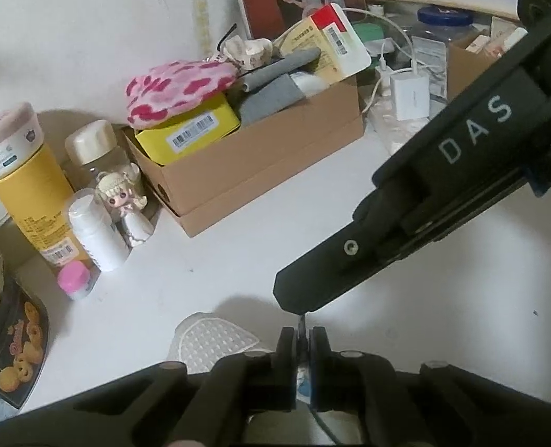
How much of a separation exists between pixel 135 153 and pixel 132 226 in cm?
9.5

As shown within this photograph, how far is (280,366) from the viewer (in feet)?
0.34

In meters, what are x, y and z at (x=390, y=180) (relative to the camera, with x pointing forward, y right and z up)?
(0.096, 0.029, 0.011)

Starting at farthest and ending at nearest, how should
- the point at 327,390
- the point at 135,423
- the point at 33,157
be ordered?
the point at 33,157 → the point at 327,390 → the point at 135,423

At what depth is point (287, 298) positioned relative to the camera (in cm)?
13.4

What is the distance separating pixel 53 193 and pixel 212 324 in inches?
10.22

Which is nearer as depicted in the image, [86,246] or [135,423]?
[135,423]

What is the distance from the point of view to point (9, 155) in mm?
336

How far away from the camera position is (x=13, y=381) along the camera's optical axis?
1.000ft

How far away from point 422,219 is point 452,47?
1.608 feet

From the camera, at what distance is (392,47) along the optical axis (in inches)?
22.86

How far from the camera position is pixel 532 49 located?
61mm

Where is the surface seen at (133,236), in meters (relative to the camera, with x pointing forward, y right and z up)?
(0.461, -0.177, -0.015)

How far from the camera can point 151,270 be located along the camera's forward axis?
1.398ft

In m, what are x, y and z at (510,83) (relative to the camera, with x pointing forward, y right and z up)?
(0.066, 0.047, 0.030)

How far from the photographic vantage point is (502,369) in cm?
25.3

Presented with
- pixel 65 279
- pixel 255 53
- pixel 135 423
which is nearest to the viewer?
pixel 135 423

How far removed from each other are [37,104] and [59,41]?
0.287 ft

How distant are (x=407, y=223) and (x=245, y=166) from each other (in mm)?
364

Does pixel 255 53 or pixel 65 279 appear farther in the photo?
pixel 255 53

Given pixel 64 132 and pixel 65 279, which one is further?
pixel 64 132

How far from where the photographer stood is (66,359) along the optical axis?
0.35m

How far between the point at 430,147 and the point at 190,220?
0.38 meters
